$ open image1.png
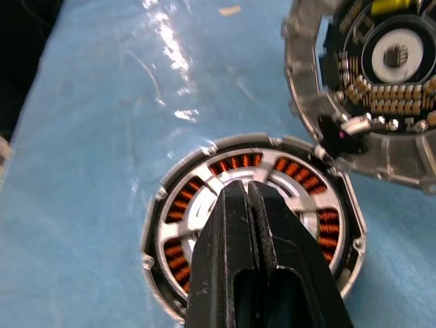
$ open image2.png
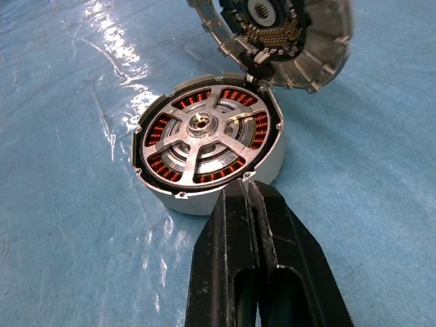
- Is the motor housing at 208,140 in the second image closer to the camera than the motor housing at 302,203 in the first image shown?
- nope
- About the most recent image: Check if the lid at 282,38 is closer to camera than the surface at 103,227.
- yep
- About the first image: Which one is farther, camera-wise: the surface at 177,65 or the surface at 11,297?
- the surface at 177,65
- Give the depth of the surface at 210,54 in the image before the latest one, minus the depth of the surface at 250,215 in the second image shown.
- 19.2 cm
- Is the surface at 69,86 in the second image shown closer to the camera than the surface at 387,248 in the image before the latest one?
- nope
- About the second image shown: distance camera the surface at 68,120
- 24.7 cm
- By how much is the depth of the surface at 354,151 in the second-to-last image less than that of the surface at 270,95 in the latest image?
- 5.0 cm
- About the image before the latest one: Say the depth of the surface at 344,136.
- 10.8 cm
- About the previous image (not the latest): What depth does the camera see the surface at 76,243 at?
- 16.7 cm
